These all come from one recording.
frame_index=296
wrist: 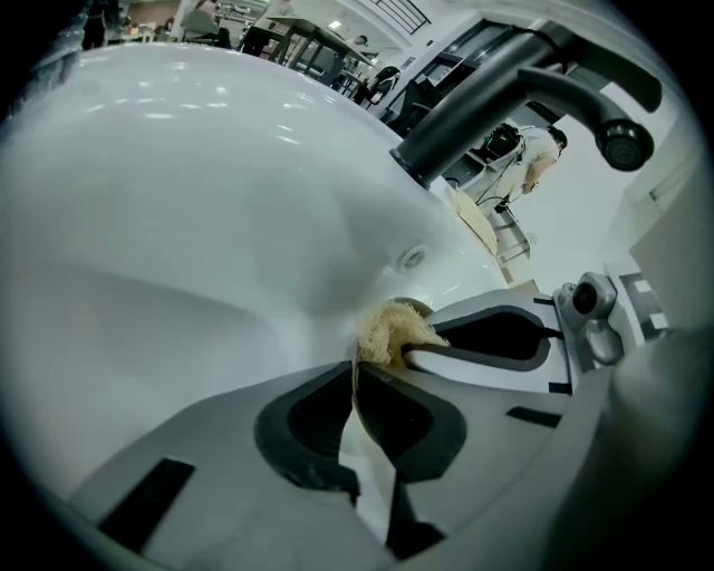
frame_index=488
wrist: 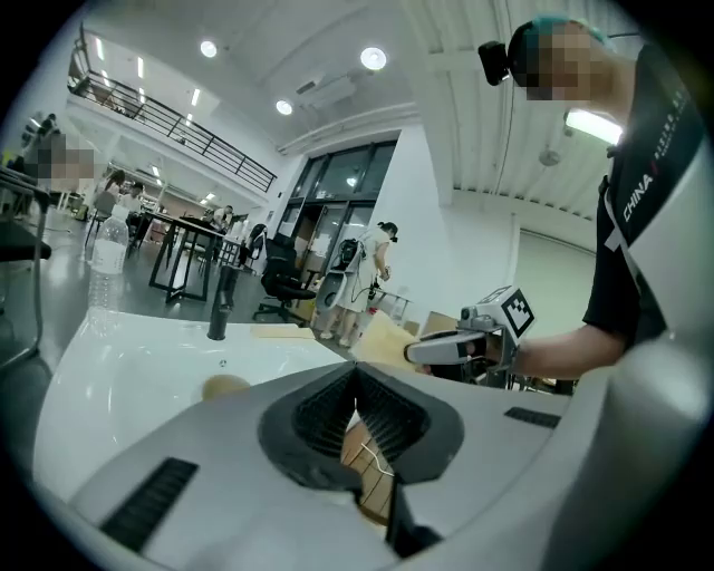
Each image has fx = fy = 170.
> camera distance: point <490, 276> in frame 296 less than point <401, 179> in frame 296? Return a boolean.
false
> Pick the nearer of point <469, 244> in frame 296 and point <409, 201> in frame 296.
point <409, 201> in frame 296
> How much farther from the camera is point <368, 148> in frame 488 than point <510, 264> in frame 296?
232.5 cm
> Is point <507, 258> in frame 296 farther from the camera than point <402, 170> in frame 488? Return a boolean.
false
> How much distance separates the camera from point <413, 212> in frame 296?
11.3 cm
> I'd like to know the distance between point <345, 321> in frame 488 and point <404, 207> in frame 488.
217.6 cm
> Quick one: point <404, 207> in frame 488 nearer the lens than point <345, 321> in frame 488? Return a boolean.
false
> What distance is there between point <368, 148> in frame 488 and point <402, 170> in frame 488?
187.1 cm
